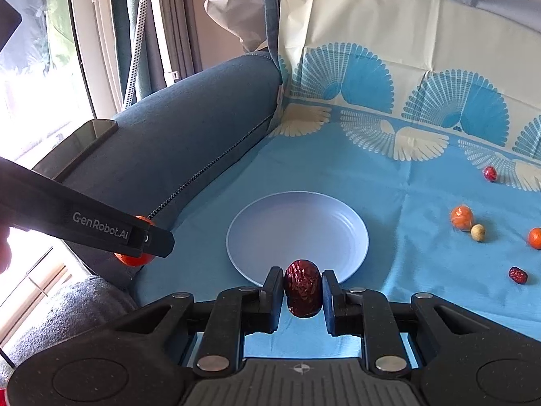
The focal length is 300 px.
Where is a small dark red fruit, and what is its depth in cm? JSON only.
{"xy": [519, 276], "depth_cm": 35.0}
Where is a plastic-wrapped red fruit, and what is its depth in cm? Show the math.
Position in the image: (302, 281)
Opposite edges: (300, 259), (306, 317)
Apparent span = sqrt((306 - 300)^2 + (317 - 259)^2) = 58 px
Real span: about 2.6 cm
Distance = focal length * real span / apparent span = 300 * 2.6 / 58 = 13.4 cm
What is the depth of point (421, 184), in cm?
54.4
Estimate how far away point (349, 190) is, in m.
0.539
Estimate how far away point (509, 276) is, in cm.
36.8
